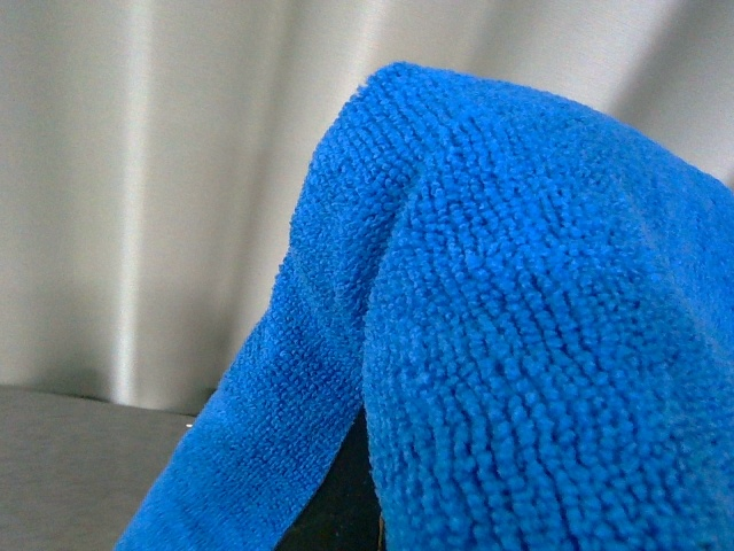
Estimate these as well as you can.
Q1. Are the camera and pixel [76, 527] separated by more than 58 centimetres? Reply YES or NO.
A1. NO

Q2. For this image, is the towel at pixel [516, 344] less than 10 centimetres away from the camera? Reply YES or NO.
A2. YES

Q3. Please compute the straight-line distance between pixel [76, 527] and the towel at pixel [516, 344]. Measure in cm. Just the number.
A3. 53.4

Q4. If I'm looking through this camera, how far away is pixel [293, 250]? Measure in cm. Just the number.
A4. 9.1

Q5. What is the distance between pixel [557, 43] and pixel [596, 240], measured point to point? Measure in cm. Just the number.
A5. 39.2

